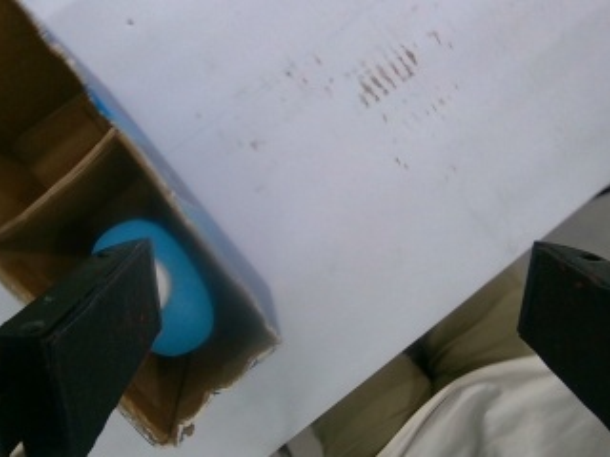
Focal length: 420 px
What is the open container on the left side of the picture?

A cardboard box with a divider

At what distance from the camera does the box at (16, 134) appear?

Approximately 355 millimetres.

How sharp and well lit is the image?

Slightly blurry and dim

What's the straight distance from the box at (16, 134) over to the surface at (88, 126)?

Approximately 59 millimetres.

How far does the camera sit from the surface at (494, 195)?

Approximately 438 millimetres.

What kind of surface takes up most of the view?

A scuffed white tabletop

